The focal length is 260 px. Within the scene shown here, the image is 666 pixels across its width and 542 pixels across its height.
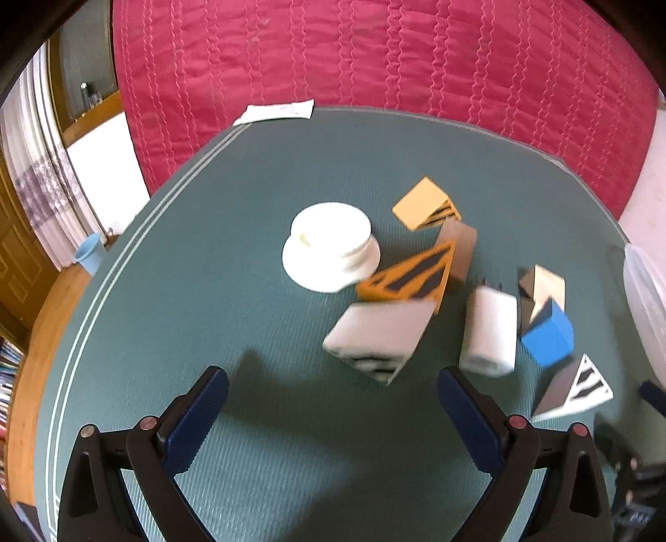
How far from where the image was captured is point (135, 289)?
15.5cm

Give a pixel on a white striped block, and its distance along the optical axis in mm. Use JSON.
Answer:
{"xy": [376, 338], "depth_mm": 103}

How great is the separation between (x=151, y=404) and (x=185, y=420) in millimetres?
70

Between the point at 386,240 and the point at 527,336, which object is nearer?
the point at 527,336

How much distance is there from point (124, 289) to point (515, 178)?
466 mm

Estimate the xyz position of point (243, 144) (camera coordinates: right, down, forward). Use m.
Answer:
(-0.132, -0.213, 0.309)

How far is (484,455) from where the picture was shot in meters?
0.06

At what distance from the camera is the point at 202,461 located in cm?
9.2

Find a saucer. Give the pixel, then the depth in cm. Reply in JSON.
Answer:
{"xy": [312, 273], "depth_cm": 15.1}

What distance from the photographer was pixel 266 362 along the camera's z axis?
12.6cm

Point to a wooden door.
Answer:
[16,233]

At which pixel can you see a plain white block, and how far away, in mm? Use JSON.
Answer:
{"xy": [489, 329], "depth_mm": 113}

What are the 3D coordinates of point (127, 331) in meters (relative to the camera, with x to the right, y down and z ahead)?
(-0.143, 0.027, 0.133)

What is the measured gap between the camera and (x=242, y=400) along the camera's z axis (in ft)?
0.37

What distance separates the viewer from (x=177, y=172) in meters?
0.27

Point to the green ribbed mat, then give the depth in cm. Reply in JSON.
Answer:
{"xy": [258, 437], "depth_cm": 10.3}

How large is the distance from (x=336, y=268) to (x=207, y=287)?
87mm

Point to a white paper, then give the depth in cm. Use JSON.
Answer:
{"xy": [276, 112], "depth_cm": 39.4}

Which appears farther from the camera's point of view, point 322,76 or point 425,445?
point 322,76

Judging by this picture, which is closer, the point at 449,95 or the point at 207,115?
the point at 449,95

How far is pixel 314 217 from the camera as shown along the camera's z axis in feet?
0.53

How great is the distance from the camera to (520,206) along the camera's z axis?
22.4 centimetres

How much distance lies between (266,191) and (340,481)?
233 mm
